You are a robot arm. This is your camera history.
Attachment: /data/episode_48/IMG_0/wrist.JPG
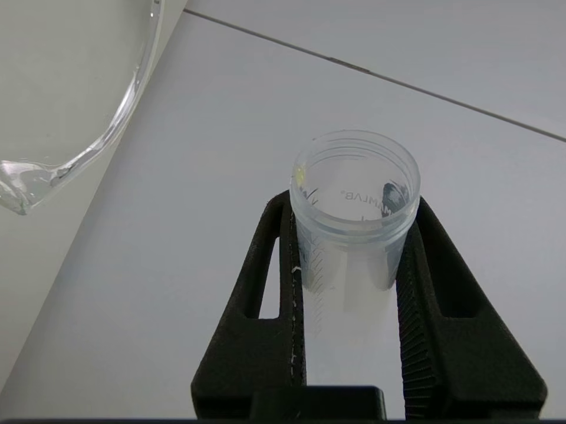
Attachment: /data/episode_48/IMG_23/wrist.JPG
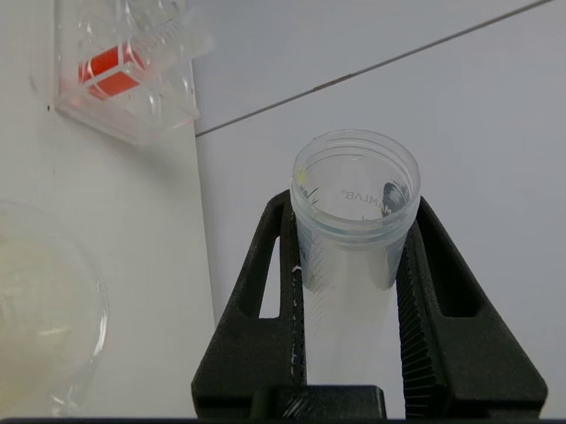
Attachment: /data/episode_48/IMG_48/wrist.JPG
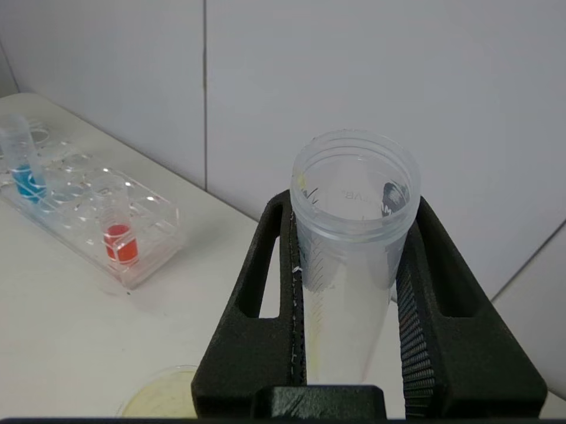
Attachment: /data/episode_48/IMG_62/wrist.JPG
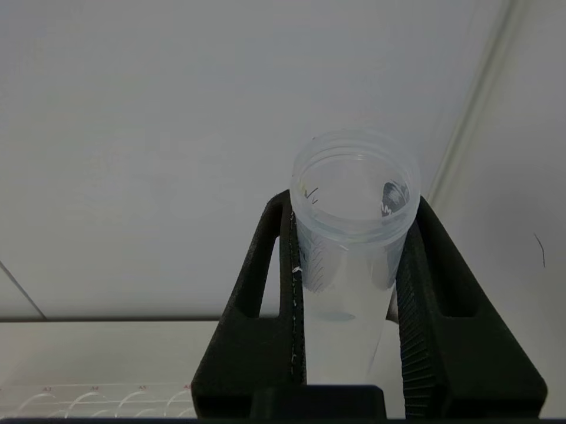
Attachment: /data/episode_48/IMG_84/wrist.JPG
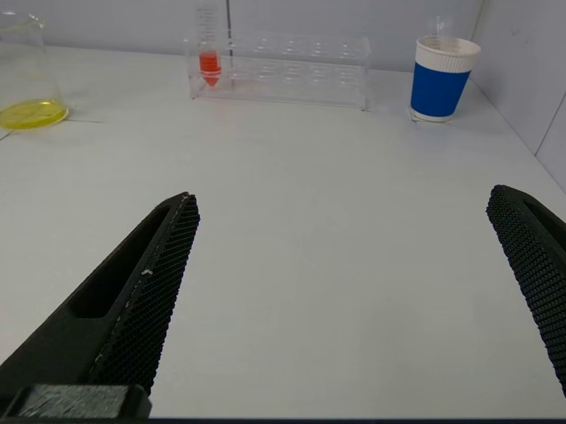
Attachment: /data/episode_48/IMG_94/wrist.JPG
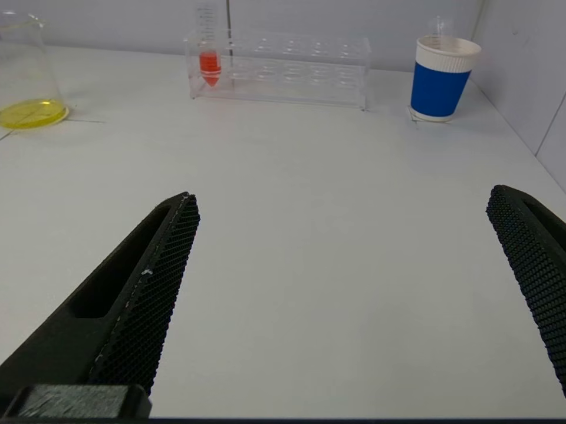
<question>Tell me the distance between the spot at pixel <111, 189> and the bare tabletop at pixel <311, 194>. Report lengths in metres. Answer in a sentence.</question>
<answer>I get 0.183 meters.</answer>
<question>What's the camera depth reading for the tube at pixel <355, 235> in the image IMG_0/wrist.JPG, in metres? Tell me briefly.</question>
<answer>Looks like 0.127 meters.</answer>
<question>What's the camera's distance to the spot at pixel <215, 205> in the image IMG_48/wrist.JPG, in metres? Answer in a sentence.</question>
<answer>It's about 0.544 meters away.</answer>
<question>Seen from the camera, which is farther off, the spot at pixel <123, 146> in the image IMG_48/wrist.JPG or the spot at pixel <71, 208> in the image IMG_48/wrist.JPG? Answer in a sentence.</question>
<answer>The spot at pixel <123, 146> in the image IMG_48/wrist.JPG is more distant.</answer>
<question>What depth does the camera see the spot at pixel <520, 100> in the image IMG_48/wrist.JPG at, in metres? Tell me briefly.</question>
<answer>0.282 meters or so.</answer>
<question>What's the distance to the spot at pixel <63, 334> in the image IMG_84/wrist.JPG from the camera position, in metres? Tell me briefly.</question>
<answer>0.075 meters, roughly.</answer>
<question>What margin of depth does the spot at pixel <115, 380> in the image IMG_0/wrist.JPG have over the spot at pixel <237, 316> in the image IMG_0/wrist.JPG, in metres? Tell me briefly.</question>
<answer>About 0.195 meters.</answer>
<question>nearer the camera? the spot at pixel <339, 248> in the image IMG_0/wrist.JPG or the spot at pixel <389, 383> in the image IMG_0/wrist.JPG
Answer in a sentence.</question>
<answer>It's the spot at pixel <339, 248> in the image IMG_0/wrist.JPG.</answer>
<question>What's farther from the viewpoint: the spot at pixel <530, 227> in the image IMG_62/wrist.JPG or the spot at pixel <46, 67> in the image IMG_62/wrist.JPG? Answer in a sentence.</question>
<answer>The spot at pixel <46, 67> in the image IMG_62/wrist.JPG is more distant.</answer>
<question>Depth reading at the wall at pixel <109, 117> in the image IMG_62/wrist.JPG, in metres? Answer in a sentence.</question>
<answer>It's 0.277 meters away.</answer>
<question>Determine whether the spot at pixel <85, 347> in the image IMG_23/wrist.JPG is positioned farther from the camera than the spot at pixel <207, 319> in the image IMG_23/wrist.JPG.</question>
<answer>No.</answer>
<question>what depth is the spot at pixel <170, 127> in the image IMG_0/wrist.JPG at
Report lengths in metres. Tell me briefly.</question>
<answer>0.362 meters, roughly.</answer>
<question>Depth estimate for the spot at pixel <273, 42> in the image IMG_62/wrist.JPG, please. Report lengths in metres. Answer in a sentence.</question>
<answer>The depth is 0.243 meters.</answer>
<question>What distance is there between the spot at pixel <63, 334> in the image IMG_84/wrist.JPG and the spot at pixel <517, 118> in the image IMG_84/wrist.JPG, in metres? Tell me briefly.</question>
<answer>About 0.546 meters apart.</answer>
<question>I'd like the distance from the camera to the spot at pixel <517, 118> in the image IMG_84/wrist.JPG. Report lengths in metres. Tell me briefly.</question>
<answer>0.474 meters from the camera.</answer>
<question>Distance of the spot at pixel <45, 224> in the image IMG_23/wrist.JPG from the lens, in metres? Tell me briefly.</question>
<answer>Approximately 0.269 meters.</answer>
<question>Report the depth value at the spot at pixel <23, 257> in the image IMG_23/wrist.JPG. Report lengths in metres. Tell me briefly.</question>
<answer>About 0.250 meters.</answer>
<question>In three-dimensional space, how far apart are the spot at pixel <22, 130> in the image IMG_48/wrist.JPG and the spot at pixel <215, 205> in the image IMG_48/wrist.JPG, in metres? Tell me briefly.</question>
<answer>Around 0.229 meters.</answer>
